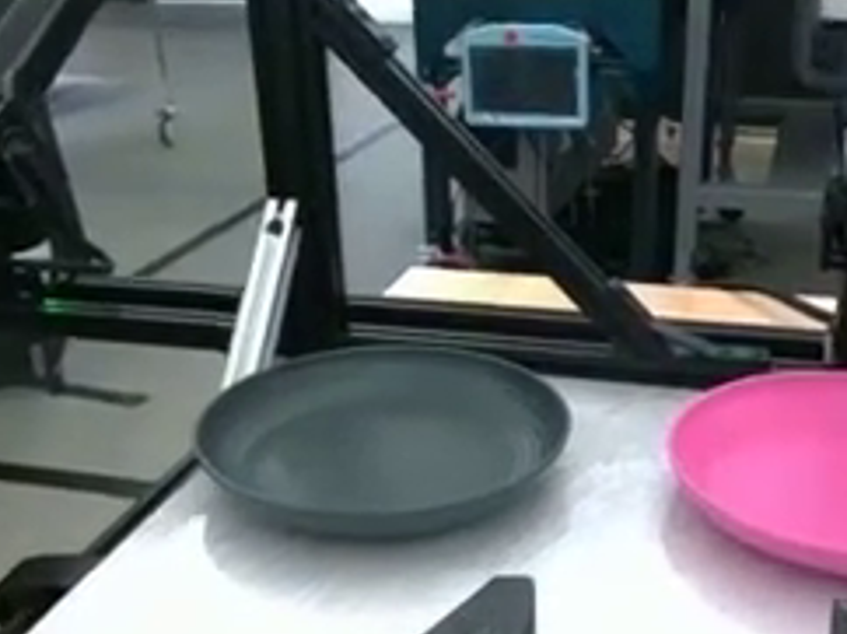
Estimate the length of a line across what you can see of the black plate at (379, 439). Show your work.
Physical span ≈ 19.1 cm
Edges: (197, 443), (565, 443)
Span in pixels = 565 - 197 = 368 px
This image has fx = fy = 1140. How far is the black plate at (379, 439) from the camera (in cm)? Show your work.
Depth = focal length · physical span / span in pixels = 1140 · 19.1 / 368 = 59.2 cm
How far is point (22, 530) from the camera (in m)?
2.11
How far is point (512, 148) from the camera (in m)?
2.80
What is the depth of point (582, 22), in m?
2.58
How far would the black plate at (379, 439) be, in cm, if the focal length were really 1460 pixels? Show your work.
Depth = focal length · physical span / span in pixels = 1460 · 19.1 / 368 = 75.8 cm
